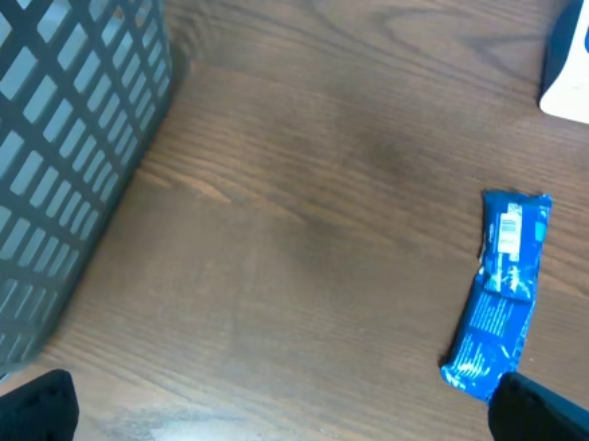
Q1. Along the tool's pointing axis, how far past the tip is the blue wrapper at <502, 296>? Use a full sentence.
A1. The approach-axis offset between the TCP and the blue wrapper at <502, 296> is 24.6 centimeters.

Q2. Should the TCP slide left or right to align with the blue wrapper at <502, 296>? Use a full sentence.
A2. The blue wrapper at <502, 296> is positioned to the gripper's right.

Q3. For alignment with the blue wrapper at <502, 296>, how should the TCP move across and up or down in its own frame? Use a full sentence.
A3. To line the gripper up with the blue wrapper at <502, 296> in its own frame, it should move 19.2 centimeters to the right and 13.6 centimeters down.

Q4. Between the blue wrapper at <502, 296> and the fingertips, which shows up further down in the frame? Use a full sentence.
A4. The fingertips are further down in the frame.

